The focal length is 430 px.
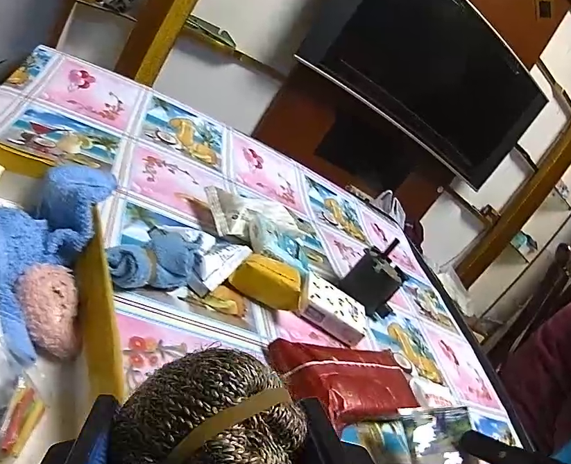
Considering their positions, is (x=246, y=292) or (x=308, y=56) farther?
(x=308, y=56)

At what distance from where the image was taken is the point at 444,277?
7.861ft

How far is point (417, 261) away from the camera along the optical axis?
83.8 cm

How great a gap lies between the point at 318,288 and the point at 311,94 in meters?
1.52

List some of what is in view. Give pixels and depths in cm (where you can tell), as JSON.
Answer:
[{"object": "yellow-edged box", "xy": [98, 297], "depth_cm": 20.9}, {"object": "rubber band", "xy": [225, 422]}, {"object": "dark TV", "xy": [428, 61], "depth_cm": 167.0}]

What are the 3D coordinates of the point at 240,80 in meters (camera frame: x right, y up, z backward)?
(-0.164, 0.632, -1.689)

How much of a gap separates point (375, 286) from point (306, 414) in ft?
1.25

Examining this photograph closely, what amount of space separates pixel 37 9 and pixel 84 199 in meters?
1.58

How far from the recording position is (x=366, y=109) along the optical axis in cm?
187.2

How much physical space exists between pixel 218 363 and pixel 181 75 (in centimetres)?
168.5

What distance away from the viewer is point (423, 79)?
1.72m

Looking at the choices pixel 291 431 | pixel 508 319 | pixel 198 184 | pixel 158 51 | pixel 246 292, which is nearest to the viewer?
pixel 291 431

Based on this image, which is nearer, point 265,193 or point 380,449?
point 380,449

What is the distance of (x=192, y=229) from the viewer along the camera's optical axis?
38.6 cm

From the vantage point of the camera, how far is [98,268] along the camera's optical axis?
0.736 ft

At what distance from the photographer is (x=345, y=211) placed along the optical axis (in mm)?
765

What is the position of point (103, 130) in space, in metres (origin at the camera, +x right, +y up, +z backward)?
(-0.216, 0.131, -0.483)

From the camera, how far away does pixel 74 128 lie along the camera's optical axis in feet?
1.47
